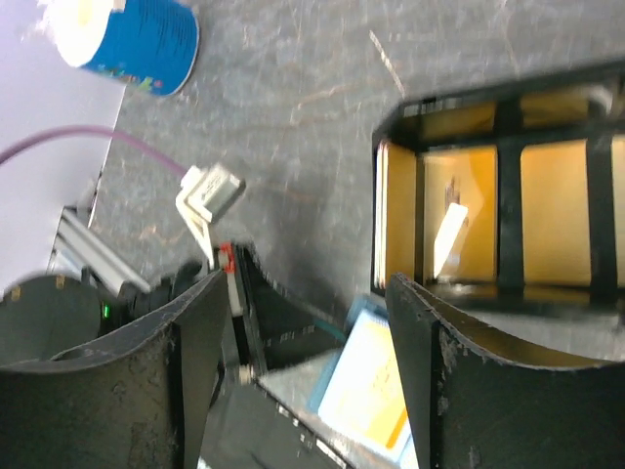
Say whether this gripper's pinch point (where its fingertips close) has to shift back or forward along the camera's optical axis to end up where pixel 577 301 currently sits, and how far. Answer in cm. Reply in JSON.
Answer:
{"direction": "forward", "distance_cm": 4.3}

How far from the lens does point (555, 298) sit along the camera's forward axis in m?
0.204

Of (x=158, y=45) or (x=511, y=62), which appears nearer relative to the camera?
(x=511, y=62)

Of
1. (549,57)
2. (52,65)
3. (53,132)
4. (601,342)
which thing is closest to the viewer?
(601,342)

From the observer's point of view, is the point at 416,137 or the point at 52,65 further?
the point at 52,65

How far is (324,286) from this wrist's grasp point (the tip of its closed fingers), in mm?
189

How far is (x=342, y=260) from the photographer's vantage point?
0.328 metres

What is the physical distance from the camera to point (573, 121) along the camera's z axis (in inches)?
8.94

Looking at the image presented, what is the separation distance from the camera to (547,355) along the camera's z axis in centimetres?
7.0

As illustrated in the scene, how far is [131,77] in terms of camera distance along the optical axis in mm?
417

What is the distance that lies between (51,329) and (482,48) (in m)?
0.324

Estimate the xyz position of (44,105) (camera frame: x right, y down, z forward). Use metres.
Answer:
(-0.361, -0.177, 0.512)

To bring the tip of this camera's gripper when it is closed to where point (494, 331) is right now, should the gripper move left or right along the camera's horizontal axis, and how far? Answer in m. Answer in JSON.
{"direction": "right", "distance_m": 0.045}

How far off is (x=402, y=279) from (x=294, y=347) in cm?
17.6

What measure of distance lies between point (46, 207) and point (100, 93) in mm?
191

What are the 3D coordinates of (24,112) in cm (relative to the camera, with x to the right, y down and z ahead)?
(-37.8, -16.3, 50.0)

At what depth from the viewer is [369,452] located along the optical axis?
0.307m

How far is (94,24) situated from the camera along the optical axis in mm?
368

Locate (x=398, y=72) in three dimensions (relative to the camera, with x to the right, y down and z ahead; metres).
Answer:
(0.071, -0.131, 0.306)

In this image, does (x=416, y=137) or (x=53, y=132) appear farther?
(x=53, y=132)

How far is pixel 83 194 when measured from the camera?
580mm

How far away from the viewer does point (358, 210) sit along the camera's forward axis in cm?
32.1

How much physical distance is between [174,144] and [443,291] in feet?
1.172

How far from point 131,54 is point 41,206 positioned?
319mm

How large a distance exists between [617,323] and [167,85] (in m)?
0.471

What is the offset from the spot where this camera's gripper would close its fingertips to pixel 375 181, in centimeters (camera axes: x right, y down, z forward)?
(4.5, -5.3, 10.3)

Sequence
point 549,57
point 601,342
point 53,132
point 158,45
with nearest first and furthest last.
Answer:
1. point 601,342
2. point 549,57
3. point 158,45
4. point 53,132
